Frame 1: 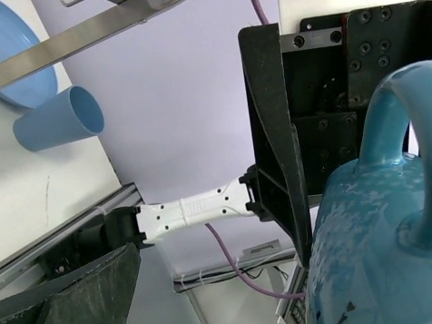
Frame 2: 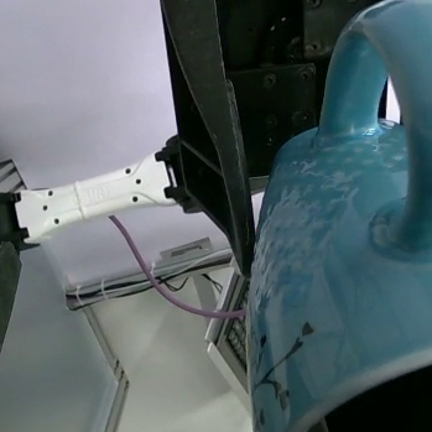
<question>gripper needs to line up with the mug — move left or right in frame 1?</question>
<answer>right</answer>
